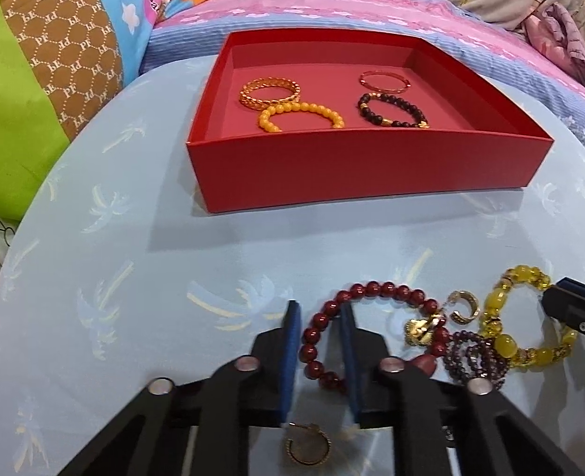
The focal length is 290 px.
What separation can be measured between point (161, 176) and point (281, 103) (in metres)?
0.12

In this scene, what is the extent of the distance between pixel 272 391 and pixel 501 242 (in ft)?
0.53

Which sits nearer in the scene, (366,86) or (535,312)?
(535,312)

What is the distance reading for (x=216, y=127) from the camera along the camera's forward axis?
19.2cm

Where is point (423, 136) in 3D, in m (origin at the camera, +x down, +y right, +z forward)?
(-0.052, 0.067, 0.130)

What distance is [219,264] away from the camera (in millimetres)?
145

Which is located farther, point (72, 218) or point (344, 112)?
point (344, 112)

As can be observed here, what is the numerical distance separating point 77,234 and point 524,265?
29.1 centimetres

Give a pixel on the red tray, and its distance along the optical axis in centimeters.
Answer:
(366,164), 14.4 centimeters

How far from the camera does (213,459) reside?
0.149 feet

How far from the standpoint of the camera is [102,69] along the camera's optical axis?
0.26 metres

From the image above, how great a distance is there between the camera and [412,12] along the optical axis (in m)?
0.54

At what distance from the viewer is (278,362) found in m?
0.08

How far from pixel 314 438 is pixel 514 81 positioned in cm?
60.8

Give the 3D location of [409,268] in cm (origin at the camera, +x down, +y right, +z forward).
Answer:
(1.6, 6.1, 14.1)

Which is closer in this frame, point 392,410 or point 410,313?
point 392,410

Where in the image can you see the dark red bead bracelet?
(366, 293)

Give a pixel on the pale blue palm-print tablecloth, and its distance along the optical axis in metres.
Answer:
[108, 258], 0.147 metres

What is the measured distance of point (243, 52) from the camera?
28.5 cm

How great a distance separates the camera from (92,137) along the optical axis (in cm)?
22.8
